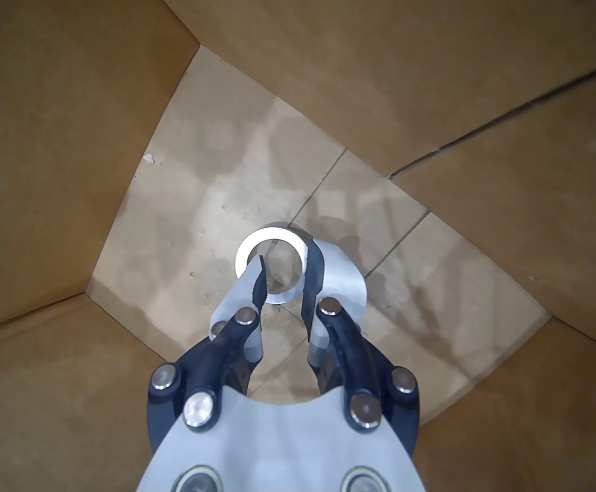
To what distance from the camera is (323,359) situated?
8.4 centimetres

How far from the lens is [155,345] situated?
0.630ft

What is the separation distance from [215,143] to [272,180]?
0.147ft

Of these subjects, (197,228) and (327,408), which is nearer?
(327,408)

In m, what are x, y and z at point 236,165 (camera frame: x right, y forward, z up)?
(-0.039, 0.148, 0.051)

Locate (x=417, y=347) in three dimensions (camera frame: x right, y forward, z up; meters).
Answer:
(0.085, 0.155, -0.073)

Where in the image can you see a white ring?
(245,255)

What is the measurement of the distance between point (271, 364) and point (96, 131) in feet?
0.62

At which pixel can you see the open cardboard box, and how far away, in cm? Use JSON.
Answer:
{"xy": [93, 93], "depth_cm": 9.8}

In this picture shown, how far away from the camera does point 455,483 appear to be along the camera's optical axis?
133mm

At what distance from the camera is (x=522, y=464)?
4.42 inches

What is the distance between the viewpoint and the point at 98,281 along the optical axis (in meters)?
0.18

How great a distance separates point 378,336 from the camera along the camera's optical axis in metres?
0.16

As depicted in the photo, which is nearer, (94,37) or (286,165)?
(94,37)

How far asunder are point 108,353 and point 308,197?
19.8 centimetres

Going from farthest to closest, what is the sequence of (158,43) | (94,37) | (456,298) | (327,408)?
(456,298) → (158,43) → (94,37) → (327,408)

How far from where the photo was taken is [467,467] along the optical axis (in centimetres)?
13.3

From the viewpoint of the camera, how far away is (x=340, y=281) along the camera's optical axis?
0.10 m

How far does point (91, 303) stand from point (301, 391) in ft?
0.64
